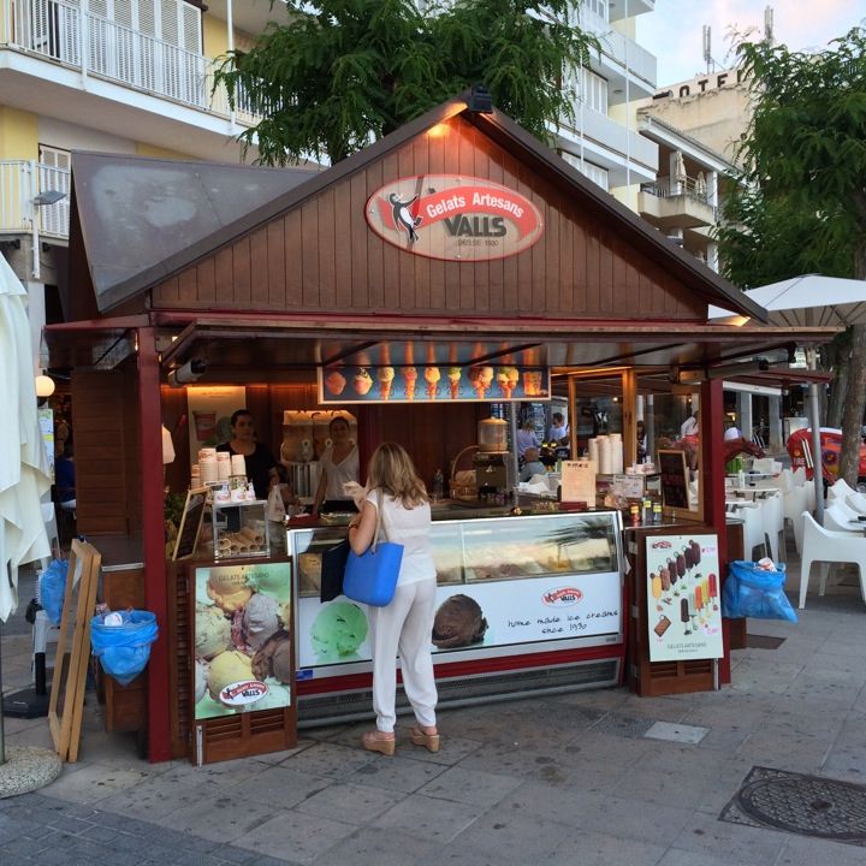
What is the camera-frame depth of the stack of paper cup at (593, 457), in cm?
742.6
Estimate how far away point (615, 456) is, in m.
7.41
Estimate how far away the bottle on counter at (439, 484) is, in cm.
879.7
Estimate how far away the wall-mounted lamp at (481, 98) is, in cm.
610.5
